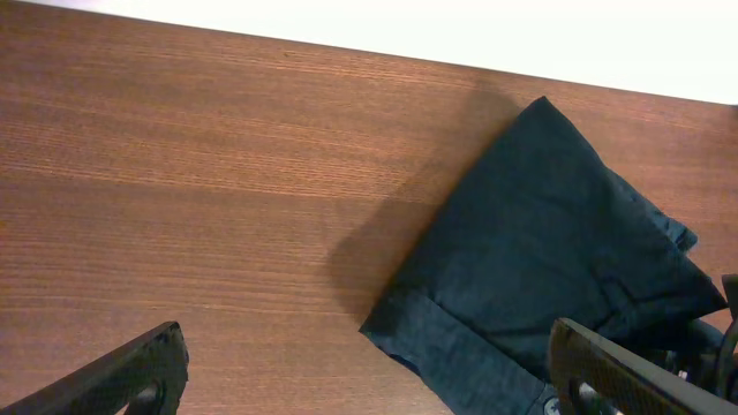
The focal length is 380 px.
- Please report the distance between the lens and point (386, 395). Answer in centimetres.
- Approximately 33.2 centimetres.
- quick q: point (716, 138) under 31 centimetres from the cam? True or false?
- False.
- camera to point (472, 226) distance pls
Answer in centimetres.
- Approximately 35.3 centimetres.
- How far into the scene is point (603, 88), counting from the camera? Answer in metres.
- Approximately 0.426 metres.
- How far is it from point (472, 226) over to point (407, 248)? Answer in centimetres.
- Approximately 6.4 centimetres.
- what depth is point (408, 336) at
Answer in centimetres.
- Approximately 31.6 centimetres.
